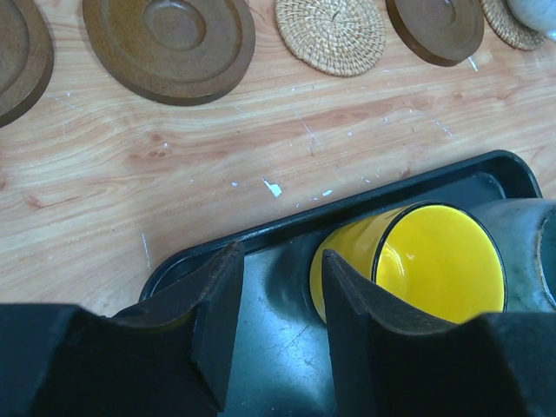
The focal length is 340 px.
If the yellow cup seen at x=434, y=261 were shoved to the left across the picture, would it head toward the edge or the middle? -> the middle
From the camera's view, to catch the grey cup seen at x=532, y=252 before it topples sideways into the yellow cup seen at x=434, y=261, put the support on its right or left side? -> left
